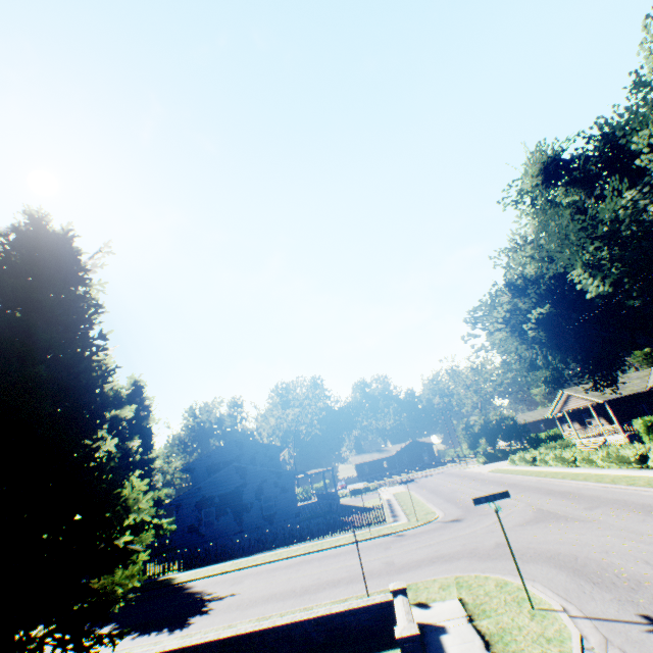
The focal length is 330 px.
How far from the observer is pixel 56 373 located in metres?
10.0

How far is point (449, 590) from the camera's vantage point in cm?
980

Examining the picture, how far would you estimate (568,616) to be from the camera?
23.8 ft

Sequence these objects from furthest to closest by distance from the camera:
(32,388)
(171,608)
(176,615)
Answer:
(171,608), (176,615), (32,388)

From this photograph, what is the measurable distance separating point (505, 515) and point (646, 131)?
71.9 feet

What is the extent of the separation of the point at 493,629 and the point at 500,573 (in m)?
3.54

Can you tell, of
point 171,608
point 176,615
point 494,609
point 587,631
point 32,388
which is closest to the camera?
point 587,631

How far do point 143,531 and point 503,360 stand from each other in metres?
38.1

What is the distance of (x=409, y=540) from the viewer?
55.3ft

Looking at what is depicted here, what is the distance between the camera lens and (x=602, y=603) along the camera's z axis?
7492mm

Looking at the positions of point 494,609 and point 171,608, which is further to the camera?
point 171,608

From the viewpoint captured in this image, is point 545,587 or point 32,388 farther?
point 32,388

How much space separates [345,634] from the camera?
27.3 feet

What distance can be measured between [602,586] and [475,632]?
12.1ft

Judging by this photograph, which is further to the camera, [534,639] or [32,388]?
[32,388]

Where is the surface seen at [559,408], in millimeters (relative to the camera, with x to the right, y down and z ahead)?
(28853, 10165, 40406)

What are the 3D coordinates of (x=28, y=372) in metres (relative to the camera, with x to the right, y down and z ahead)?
(-9.02, 1.40, 9.87)

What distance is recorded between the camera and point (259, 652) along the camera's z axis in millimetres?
8414

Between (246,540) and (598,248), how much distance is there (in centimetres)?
2797

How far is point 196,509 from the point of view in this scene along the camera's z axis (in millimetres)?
27828

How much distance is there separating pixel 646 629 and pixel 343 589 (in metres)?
9.12

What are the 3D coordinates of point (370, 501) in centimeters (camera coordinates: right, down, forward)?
(508, 2005, 3741)

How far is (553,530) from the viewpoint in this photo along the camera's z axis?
1312 centimetres
